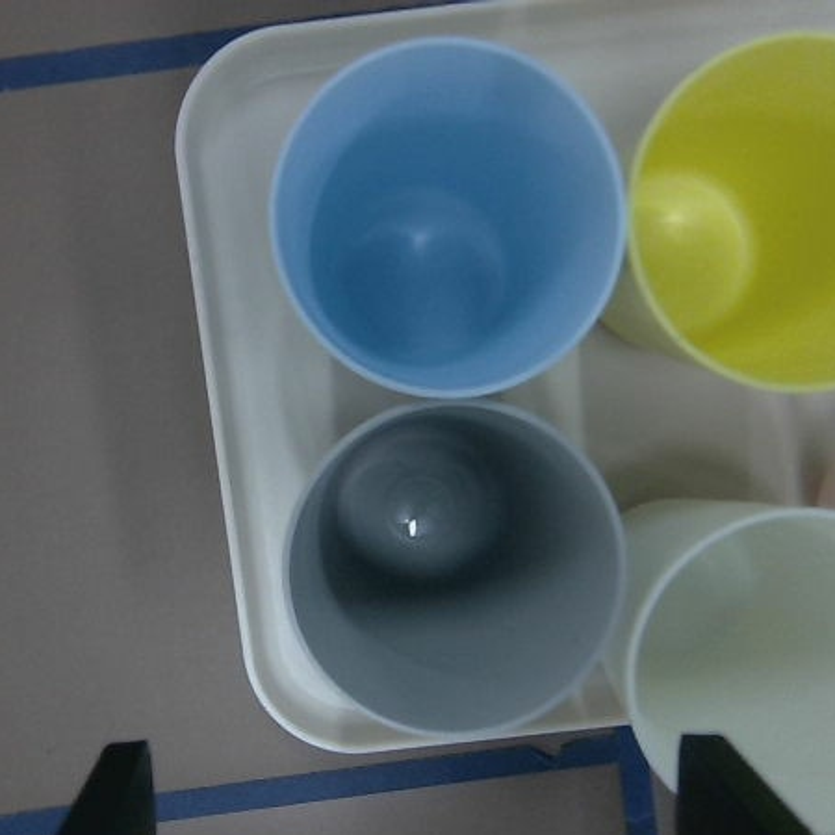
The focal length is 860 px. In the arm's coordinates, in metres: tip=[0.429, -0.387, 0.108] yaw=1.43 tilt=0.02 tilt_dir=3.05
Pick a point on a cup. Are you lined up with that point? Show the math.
Cup: at (457, 568)
Going straight down, the gripper lands at: (394, 670)
Gap right in the image ≈ 0.021 m
Gap up in the image ≈ 0.013 m
Image right, in the arm's axes = (cos(yaw), sin(yaw)) = (cos(1.43), sin(1.43)) = (0.140, 0.990)
Image up, in the arm's axes = (-sin(yaw), cos(yaw)) = (-0.990, 0.140)
Move = gap right × image right + gap up × image up = 0.021 × (0.140, 0.990) + 0.013 × (-0.990, 0.140) = (-0.010, 0.023) m
Target = tip + move = (0.429, -0.387) + (-0.010, 0.023) = (0.419, -0.364) m
Distance to move = √((-0.010)² + 0.023²) = 0.025 m
Lined up (within 0.02 m)? 0.025 ≥ 0.02, so no
